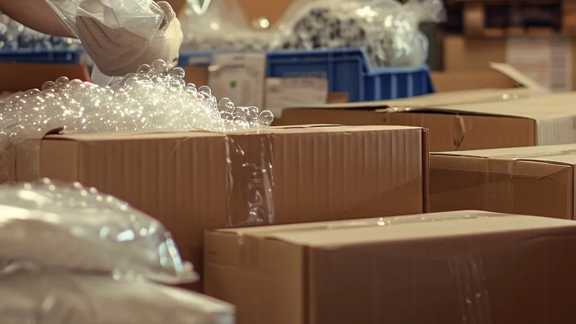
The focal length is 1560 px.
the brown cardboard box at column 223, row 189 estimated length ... 1.6 ft
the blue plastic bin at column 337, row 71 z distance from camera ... 10.5 ft
